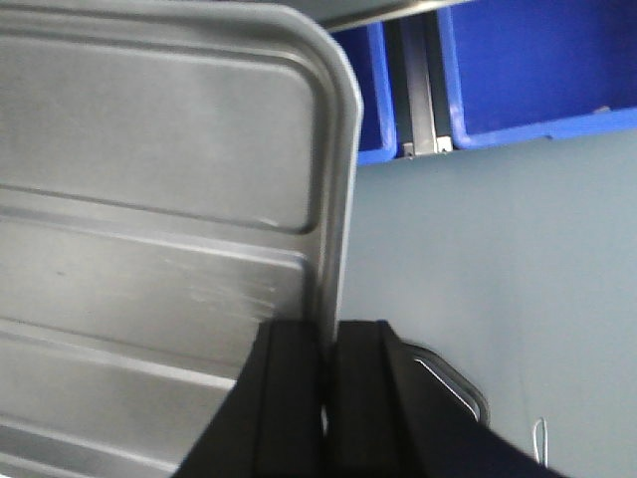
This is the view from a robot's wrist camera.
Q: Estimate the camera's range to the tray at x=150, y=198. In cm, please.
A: 11.0 cm.
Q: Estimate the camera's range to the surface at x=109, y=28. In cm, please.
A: 11.7 cm.
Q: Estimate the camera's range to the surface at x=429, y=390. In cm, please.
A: 8.6 cm.
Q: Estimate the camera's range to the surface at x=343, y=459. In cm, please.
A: 7.4 cm.
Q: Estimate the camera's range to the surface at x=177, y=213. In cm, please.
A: 11.1 cm.
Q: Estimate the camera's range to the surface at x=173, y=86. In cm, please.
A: 11.5 cm.
